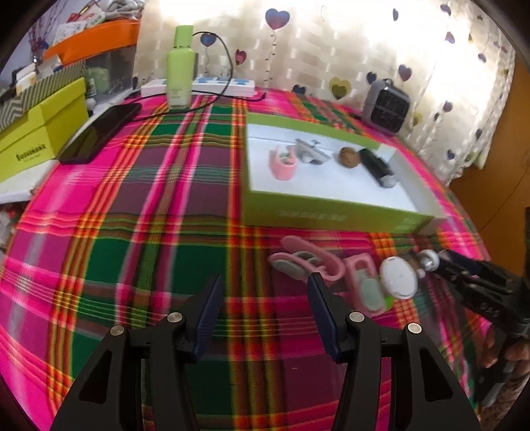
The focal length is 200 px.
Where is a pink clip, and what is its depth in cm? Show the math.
Pixel: (282, 166)
Edge pixels: (269, 164), (296, 162)
Apparent size = sqrt((296 - 269)**2 + (164 - 162)**2) = 27 px
Actual size ~ 2.7 cm
Distance from the camera = focal length * actual size / apparent size = 200 * 2.7 / 27 = 20.0 cm
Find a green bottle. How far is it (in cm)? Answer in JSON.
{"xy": [177, 87], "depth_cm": 25.2}
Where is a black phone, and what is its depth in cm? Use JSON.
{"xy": [103, 130], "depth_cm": 20.0}
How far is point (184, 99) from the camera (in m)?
0.274
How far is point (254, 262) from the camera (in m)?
0.141
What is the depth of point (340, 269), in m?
0.130
